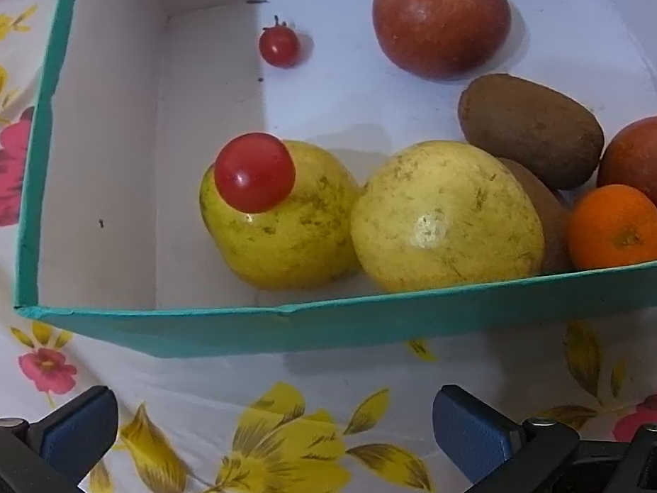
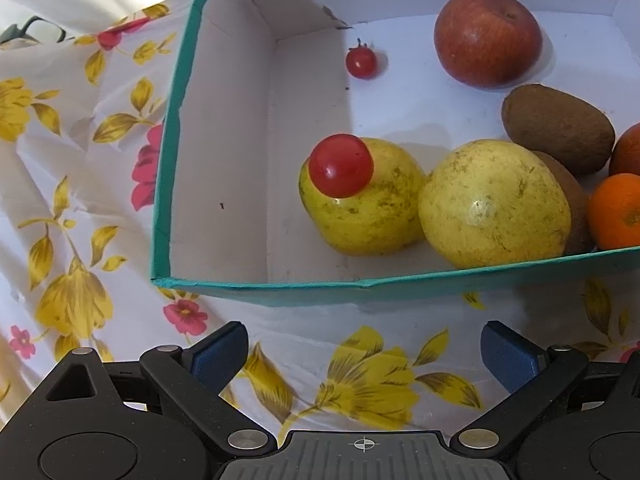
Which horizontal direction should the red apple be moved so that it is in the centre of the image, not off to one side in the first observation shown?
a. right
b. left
b
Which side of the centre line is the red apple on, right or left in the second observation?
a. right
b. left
a
